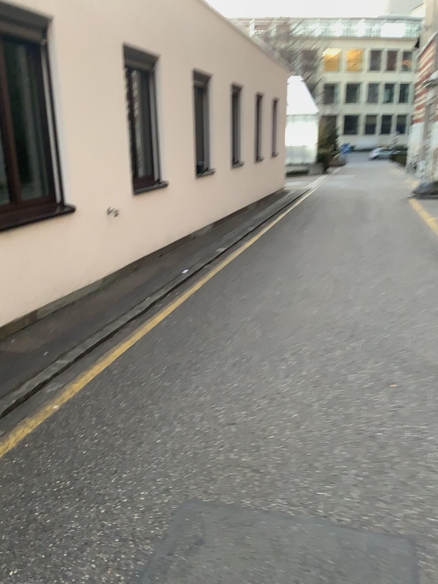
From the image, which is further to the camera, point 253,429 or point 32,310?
point 32,310

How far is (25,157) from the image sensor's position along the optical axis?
4.41 metres

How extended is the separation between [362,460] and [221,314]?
250 centimetres

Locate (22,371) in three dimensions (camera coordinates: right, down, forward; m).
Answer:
(-1.45, 0.64, 3.61)

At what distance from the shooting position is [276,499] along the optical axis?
2240 millimetres

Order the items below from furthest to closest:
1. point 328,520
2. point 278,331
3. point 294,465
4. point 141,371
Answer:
point 278,331 > point 141,371 > point 294,465 > point 328,520

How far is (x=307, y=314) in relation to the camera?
473cm

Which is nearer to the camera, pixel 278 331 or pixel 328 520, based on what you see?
pixel 328 520

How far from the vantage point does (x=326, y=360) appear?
3730 millimetres

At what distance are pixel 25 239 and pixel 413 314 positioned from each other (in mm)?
3641

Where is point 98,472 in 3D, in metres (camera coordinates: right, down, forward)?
(-0.61, 0.95, 2.48)

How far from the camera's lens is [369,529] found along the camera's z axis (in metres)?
2.06

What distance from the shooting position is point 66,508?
87.8 inches

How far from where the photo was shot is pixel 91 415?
3.05 meters

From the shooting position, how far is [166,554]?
1.96 metres

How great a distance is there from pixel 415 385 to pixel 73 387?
92.9 inches

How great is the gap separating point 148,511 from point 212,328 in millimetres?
2380

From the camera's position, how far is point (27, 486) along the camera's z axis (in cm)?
239

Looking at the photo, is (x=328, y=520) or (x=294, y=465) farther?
(x=294, y=465)

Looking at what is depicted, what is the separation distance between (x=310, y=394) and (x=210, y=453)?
3.00ft

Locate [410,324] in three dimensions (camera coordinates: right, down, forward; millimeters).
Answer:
(1744, 347, 4395)

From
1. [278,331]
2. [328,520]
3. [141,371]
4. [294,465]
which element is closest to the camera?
[328,520]

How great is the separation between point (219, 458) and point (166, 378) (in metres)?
1.07
